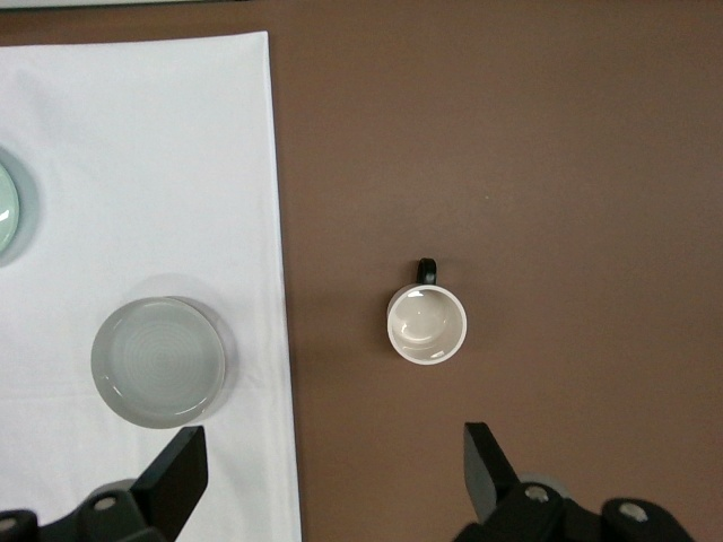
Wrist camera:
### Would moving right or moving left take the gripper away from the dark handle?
left

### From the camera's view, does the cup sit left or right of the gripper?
right

